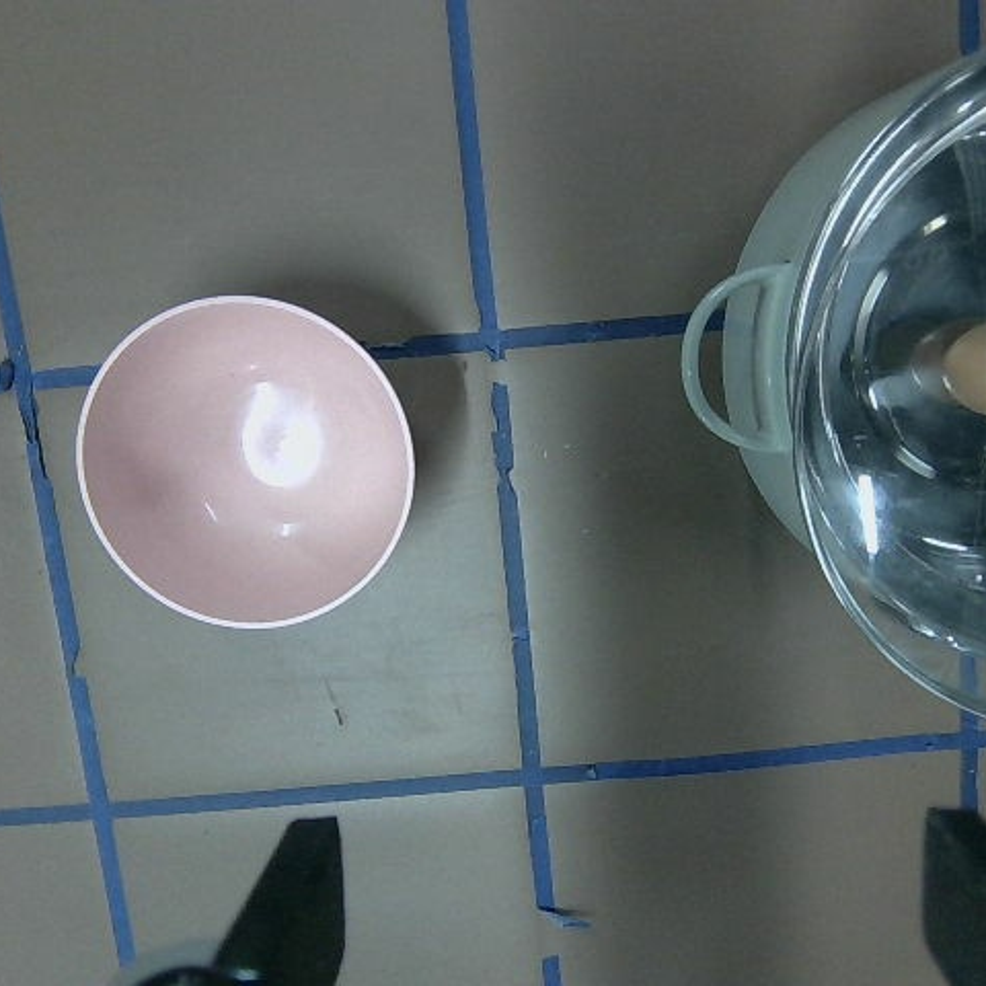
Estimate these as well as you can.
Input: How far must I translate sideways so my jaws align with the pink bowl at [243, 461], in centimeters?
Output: 17.1 cm left
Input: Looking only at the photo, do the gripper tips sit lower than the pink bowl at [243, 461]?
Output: yes
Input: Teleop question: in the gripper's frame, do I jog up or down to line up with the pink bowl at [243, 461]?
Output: up
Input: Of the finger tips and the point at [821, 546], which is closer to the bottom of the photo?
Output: the finger tips
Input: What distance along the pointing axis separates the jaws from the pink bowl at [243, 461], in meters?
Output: 0.327 m
